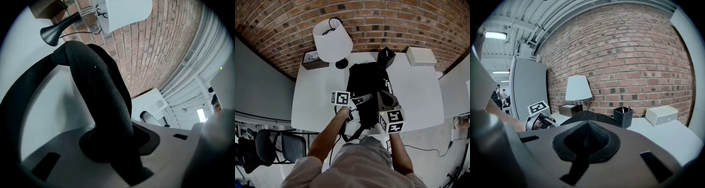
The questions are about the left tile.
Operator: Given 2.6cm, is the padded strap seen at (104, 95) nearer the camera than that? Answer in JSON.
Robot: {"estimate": false}
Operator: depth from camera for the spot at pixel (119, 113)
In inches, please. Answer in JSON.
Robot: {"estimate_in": 2.4}
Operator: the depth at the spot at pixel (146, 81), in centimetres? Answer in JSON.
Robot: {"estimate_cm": 92.8}
